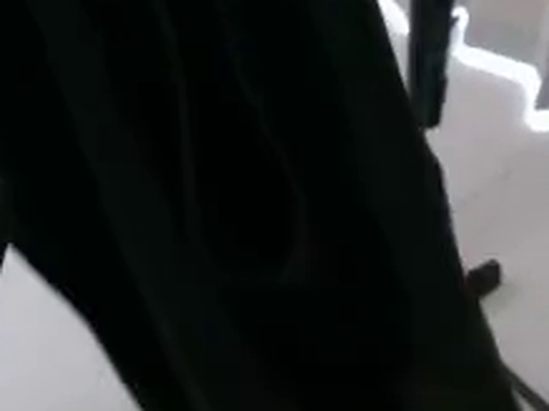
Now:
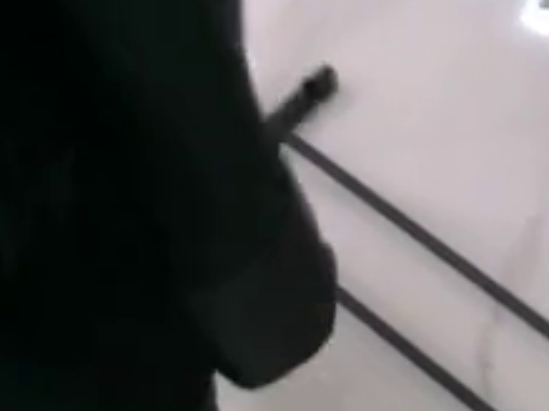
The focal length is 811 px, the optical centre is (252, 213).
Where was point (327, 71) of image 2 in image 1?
[494, 266]
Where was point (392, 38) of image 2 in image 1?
out of view
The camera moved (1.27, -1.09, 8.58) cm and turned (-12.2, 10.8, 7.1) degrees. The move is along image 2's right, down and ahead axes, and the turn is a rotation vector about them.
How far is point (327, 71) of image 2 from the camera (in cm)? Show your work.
Same point in image 1: (494, 266)
Lens distortion: small
Corrected for the turn = (494, 266) rotated by (12.2, -10.8, -7.1) degrees = (330, 73)
Disparity in x = 330 - 327 = 3 px, too small to triangulate
Depth: about 117.5 cm
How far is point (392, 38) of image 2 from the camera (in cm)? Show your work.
Same point in image 1: out of view, so can't triangulate
Depth: about 123.1 cm
